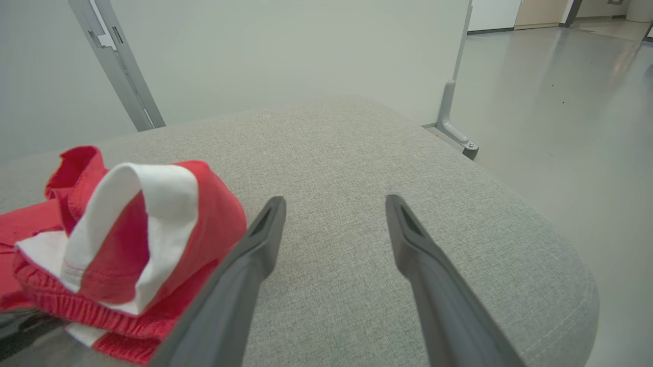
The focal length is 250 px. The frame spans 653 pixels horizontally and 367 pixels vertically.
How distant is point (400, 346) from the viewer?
0.536ft

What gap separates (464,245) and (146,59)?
0.773 metres

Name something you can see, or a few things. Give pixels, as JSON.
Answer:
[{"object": "bunched garment", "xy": [127, 239]}]

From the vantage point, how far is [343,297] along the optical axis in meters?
0.182

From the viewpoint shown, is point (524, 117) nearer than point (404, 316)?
No

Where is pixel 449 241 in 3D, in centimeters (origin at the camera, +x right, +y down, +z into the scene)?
(10.7, 5.2, 21.6)

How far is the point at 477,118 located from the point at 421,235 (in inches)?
55.14

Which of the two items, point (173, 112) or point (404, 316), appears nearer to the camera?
point (404, 316)

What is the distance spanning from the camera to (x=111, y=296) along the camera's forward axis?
0.426 feet

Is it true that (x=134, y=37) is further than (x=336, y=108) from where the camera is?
Yes

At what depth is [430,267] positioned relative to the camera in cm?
7.2

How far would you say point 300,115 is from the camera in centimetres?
41.9

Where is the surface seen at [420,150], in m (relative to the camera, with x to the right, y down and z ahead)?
(0.123, -0.042, 0.327)

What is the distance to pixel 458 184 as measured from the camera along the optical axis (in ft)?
0.892

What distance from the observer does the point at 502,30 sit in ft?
9.821

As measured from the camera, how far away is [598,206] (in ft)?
2.401

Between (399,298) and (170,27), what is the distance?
0.740 m

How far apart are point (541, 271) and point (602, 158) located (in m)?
1.159
